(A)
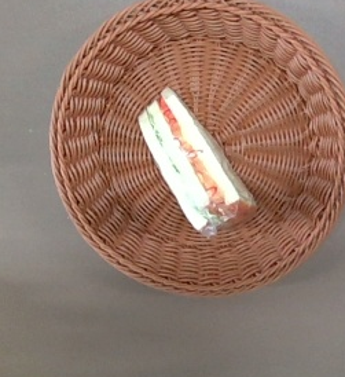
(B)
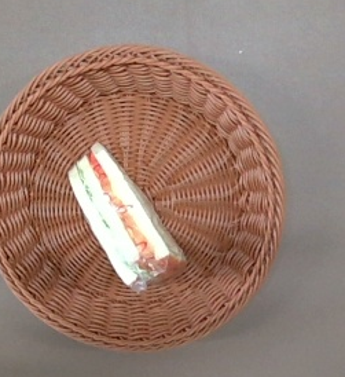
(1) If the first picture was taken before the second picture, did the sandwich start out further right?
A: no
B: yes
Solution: B
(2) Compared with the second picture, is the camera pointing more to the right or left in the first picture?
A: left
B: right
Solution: A
